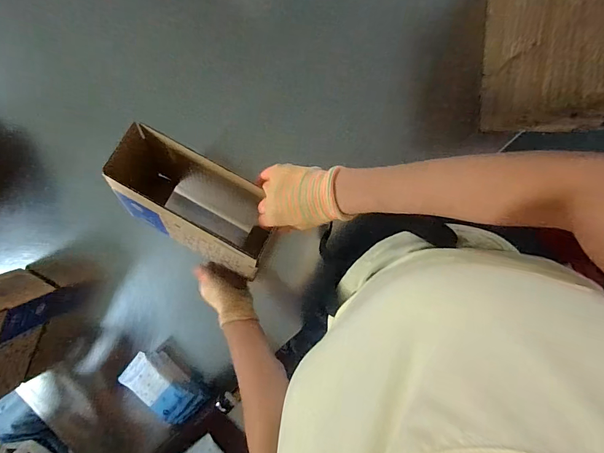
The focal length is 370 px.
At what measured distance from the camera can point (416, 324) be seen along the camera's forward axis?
0.763 ft

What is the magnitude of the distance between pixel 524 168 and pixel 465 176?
0.045 m

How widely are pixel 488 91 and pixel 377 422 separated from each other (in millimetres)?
580

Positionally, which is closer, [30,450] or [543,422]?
[543,422]

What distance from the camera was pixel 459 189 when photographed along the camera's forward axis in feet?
1.206

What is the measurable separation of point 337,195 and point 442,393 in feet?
0.869

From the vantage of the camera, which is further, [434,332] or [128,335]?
[128,335]

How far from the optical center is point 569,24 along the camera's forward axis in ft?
1.494

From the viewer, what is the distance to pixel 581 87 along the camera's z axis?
436 millimetres

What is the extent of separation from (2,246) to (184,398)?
1.630 ft

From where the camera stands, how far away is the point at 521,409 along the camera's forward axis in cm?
17.1

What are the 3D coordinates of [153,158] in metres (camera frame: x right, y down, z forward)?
(-0.235, -0.106, 0.553)

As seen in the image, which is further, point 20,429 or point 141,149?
point 20,429

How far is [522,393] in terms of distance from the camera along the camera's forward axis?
17.5cm

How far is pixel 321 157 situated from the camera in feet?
4.192

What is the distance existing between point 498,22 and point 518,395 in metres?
0.605

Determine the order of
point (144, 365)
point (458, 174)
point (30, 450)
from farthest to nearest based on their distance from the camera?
point (30, 450) > point (144, 365) > point (458, 174)

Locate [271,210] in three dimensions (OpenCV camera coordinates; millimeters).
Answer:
(-41, -21, 464)

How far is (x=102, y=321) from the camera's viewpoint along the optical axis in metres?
0.704

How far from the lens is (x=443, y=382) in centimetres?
19.8

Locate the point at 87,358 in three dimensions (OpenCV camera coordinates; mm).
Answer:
(-434, 265, 701)

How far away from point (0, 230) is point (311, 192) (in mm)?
712

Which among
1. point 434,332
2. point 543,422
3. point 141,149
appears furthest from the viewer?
point 141,149
